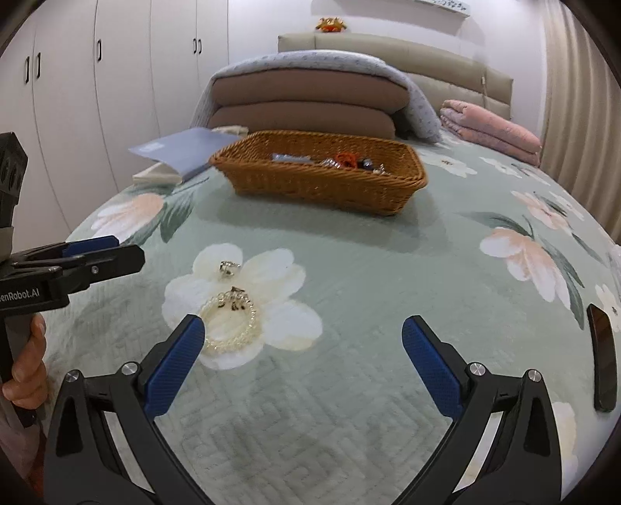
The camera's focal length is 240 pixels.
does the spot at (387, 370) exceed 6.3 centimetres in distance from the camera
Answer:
Yes
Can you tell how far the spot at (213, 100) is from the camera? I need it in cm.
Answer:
67.4 centimetres
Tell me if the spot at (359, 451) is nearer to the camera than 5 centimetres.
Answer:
No
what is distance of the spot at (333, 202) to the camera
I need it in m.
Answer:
0.309 metres
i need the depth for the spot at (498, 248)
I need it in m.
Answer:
0.244 metres
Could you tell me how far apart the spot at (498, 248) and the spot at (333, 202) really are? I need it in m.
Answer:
0.241 metres
